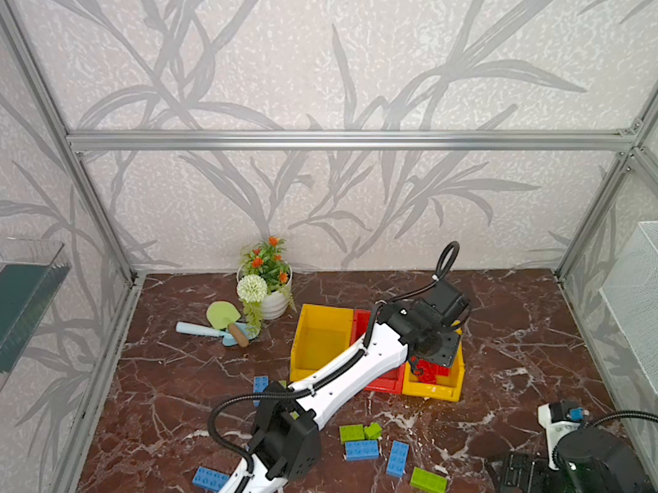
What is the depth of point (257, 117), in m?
0.944
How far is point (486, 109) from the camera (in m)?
0.939
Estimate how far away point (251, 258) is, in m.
1.037
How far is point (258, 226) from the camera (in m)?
1.162
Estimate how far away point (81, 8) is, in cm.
78.9
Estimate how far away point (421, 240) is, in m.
1.196
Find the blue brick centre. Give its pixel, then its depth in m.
(357, 450), 0.905 m
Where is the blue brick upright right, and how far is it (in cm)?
(398, 456), 89.7 cm
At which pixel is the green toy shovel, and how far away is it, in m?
(221, 315), 1.139 m
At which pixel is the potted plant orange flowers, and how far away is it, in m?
(264, 283), 1.010 m
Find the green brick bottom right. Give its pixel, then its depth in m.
(431, 484), 0.859 m
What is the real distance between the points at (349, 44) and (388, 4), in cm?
9.2
